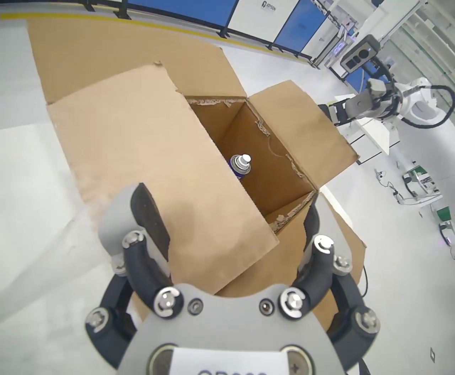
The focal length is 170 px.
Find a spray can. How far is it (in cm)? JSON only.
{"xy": [239, 163], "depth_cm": 31.3}
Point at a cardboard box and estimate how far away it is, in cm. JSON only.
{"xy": [297, 151], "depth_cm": 32.3}
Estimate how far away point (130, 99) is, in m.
0.168
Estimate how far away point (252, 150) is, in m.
0.377
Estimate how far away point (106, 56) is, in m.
0.196
